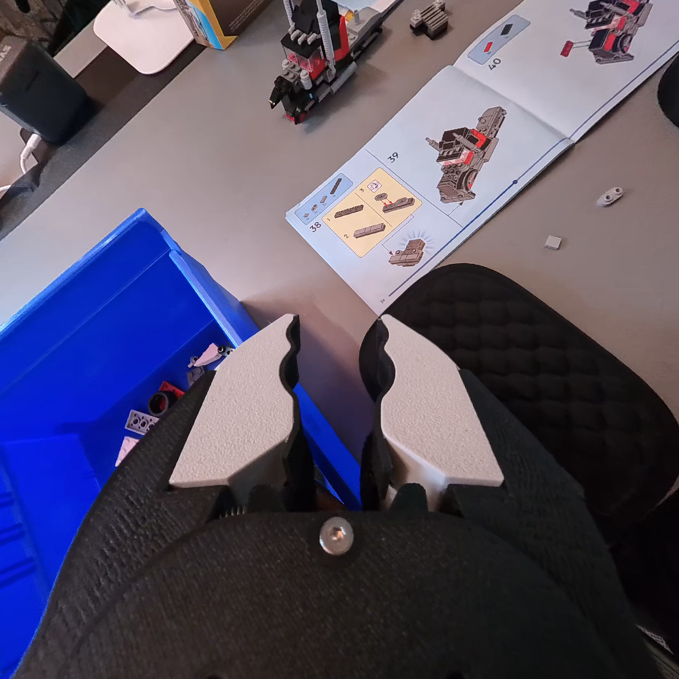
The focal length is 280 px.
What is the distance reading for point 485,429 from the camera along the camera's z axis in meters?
0.07

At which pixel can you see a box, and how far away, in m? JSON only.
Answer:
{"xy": [205, 22], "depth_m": 0.292}

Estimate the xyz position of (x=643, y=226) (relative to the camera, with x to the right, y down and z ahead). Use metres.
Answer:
(0.208, -0.078, 0.195)

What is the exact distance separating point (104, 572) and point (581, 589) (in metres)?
0.08

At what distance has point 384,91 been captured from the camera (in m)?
0.26

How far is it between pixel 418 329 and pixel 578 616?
163mm

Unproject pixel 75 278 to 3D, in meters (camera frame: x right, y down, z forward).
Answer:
(-0.144, -0.034, 0.156)

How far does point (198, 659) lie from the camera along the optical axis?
3.7cm

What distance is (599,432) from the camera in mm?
162

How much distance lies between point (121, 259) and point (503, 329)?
233 mm

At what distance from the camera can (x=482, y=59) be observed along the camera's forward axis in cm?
24.4

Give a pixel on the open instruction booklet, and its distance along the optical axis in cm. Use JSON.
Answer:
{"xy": [459, 154], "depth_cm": 23.3}

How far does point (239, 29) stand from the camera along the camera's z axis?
31.1 cm

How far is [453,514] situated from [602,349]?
0.18 meters

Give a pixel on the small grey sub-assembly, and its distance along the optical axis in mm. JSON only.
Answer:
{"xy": [430, 18], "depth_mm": 256}

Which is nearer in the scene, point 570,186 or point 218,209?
point 570,186

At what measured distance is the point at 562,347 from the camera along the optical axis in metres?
0.17

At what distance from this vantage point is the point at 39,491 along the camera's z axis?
0.670 ft

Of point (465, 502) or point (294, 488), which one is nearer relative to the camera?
point (465, 502)

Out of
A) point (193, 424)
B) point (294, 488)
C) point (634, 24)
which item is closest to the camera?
point (193, 424)

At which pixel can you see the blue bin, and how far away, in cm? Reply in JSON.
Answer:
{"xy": [110, 294], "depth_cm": 17.4}
